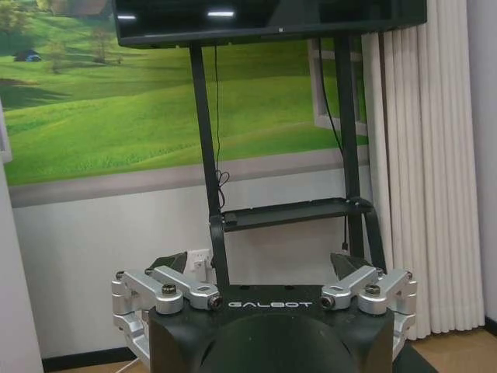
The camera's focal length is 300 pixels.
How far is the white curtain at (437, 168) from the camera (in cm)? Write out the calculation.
Real span ≈ 37.2 cm
Edges: (371, 172), (474, 166)
Span in pixels = sqrt((474 - 371)^2 + (172 - 166)^2) = 103 px
Depth = focal length * real span / span in pixels = 300 * 37.2 / 103 = 108.3 cm
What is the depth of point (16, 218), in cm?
115.4
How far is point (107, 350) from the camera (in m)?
1.244
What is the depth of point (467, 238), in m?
1.135
